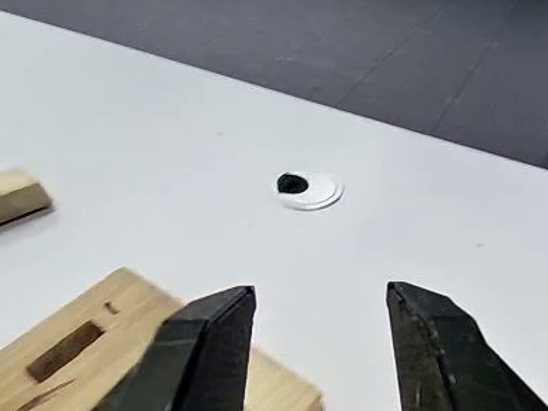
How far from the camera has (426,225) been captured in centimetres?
30.5

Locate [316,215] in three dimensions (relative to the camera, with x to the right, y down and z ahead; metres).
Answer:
(0.032, 0.007, 0.314)

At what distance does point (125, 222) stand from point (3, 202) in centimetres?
7.2

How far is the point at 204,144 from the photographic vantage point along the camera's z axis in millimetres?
385

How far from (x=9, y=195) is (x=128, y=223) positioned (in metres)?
0.072

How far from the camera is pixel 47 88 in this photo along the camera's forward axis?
45.6cm

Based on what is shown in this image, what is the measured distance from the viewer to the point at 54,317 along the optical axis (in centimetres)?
21.2

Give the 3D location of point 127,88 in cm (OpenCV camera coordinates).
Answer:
(-14.1, -11.1, 46.1)

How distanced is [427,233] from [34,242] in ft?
0.858

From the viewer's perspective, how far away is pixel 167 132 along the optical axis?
39.9 cm

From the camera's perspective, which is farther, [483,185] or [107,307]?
[483,185]

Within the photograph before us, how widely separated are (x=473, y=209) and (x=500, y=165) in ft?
0.234

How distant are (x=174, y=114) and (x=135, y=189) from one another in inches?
4.43

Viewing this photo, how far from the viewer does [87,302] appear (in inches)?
8.63

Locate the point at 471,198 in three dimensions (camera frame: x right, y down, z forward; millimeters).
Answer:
(154, -6, 328)

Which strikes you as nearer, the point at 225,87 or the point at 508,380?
the point at 508,380

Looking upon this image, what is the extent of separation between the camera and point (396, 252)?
28.4 cm

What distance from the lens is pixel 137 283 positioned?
22.8 cm

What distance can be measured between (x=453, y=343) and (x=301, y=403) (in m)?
0.127

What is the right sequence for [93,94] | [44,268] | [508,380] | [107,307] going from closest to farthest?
[508,380] → [107,307] → [44,268] → [93,94]

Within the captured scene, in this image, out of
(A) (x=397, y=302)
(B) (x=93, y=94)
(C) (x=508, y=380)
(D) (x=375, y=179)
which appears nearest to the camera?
(C) (x=508, y=380)

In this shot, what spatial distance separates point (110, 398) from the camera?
60mm
